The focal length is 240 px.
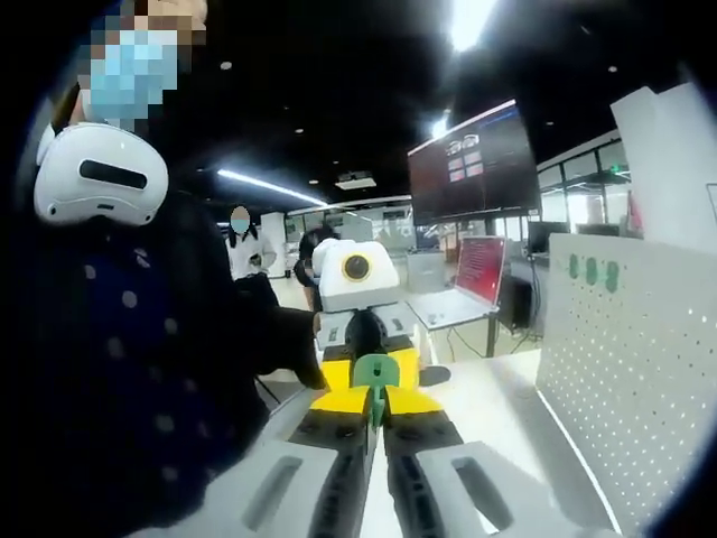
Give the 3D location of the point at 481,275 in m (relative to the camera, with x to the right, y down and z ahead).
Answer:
(0.408, 0.001, 0.817)

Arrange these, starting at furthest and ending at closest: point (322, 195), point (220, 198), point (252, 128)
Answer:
point (322, 195), point (220, 198), point (252, 128)

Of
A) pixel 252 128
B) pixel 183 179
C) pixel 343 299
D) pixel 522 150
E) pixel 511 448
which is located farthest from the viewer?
pixel 183 179

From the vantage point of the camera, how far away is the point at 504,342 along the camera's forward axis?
216.4 cm

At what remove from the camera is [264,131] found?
2.307 meters

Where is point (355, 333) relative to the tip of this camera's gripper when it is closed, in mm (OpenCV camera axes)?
(-25, -5, 72)

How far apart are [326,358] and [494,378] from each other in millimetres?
555

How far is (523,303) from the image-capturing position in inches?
87.75

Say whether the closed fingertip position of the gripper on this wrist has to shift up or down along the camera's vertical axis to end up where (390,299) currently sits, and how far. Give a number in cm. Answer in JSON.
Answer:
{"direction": "up", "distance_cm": 3.2}

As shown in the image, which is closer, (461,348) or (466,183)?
(466,183)

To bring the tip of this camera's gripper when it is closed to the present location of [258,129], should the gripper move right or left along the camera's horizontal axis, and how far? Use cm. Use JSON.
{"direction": "left", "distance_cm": 137.5}

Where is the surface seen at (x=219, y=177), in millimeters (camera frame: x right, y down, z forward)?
(-2563, -1637, 3132)

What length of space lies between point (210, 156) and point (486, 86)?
357.2 cm

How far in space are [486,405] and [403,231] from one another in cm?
492.5

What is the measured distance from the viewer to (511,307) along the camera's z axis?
233.4 cm

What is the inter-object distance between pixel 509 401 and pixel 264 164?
401.7cm

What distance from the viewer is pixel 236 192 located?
3.983 meters

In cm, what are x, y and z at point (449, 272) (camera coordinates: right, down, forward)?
(158.1, -4.1, 460.8)

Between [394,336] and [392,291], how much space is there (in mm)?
60

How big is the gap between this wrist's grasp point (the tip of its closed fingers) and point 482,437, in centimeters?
39.3

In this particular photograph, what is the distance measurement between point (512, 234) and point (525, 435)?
4.393 m

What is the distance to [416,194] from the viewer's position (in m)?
0.985

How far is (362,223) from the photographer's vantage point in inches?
205.85

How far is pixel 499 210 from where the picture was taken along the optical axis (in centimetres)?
61.6

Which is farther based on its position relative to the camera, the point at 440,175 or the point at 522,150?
the point at 440,175

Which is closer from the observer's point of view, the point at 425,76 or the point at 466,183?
the point at 466,183

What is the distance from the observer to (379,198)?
510.3 centimetres
